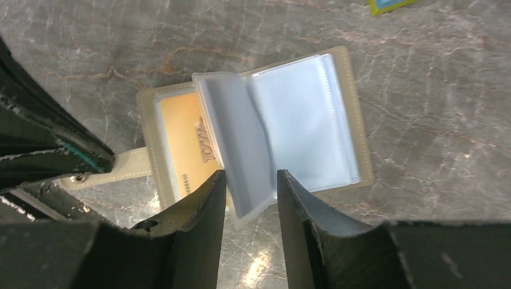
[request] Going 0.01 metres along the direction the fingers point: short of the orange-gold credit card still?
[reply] Yes
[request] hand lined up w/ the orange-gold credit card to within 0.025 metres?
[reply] No
